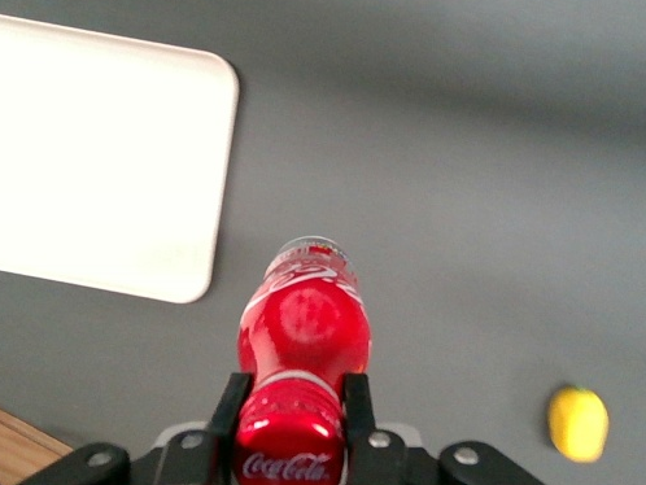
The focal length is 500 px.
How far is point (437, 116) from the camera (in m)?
0.52
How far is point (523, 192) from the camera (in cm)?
52.9
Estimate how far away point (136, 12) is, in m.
0.50
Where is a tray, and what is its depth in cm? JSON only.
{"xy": [44, 144], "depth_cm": 52.0}
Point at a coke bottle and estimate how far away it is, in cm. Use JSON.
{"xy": [302, 331], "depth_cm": 15.3}
